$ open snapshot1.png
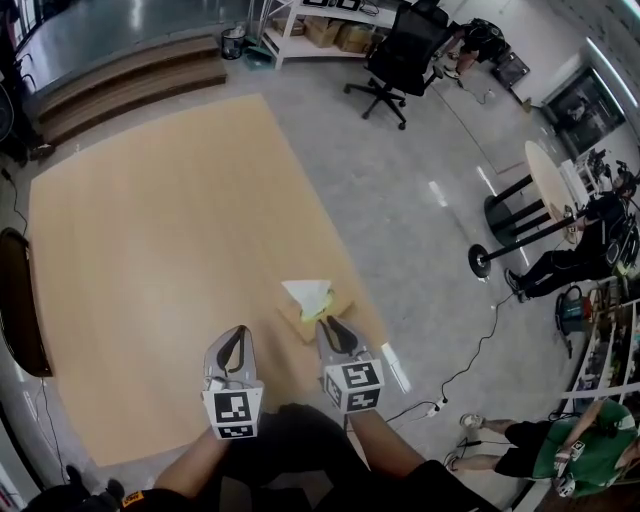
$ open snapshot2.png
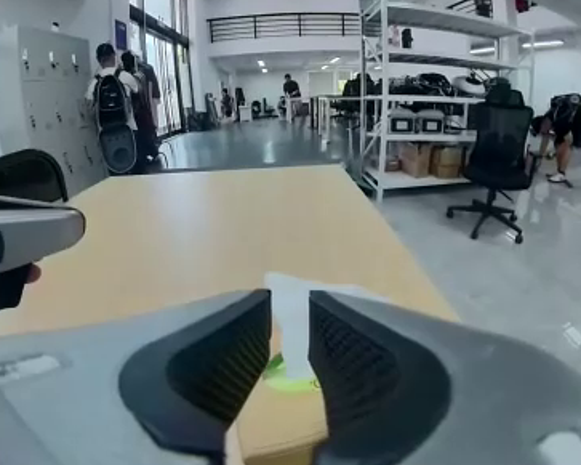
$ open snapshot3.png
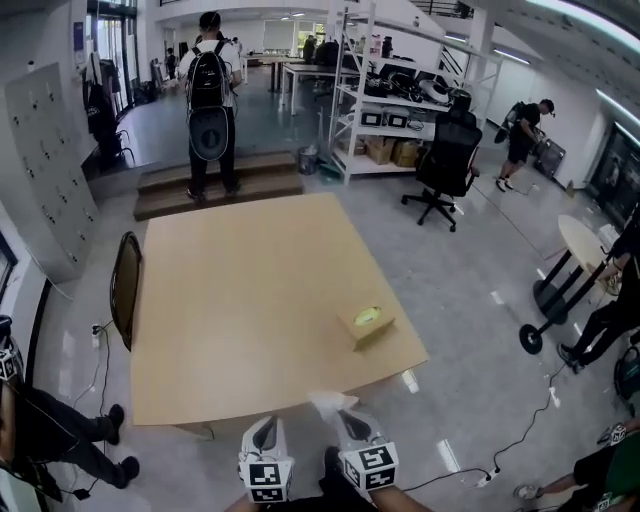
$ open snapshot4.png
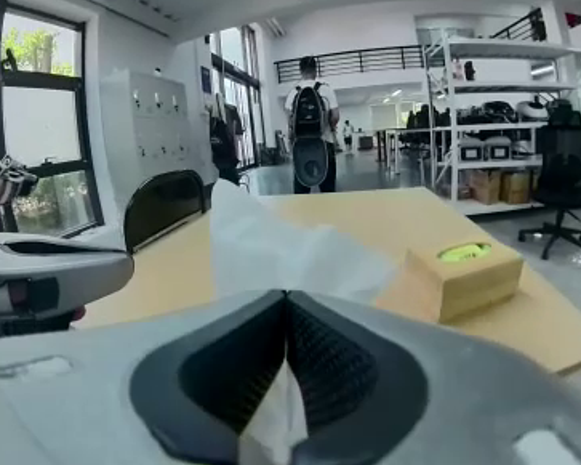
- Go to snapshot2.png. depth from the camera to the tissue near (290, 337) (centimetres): 19
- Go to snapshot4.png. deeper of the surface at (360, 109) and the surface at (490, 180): surface at (360, 109)
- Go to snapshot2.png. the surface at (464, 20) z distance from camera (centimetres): 141
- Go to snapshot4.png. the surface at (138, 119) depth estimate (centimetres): 170
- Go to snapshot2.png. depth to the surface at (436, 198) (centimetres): 217
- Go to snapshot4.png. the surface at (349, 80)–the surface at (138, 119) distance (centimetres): 407
